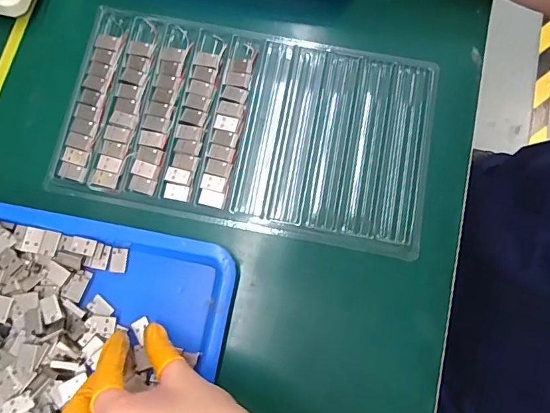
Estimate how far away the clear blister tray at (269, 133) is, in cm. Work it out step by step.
Endpoints: (73, 99), (427, 163)
Real size: about 29.3 cm
Size in pixels = sqrt((427 - 73)^2 + (163 - 99)^2) = 360 px
Focal length: about 430 px
Depth = focal length * real size / size in pixels = 430 * 29.3 / 360 = 35.0 cm
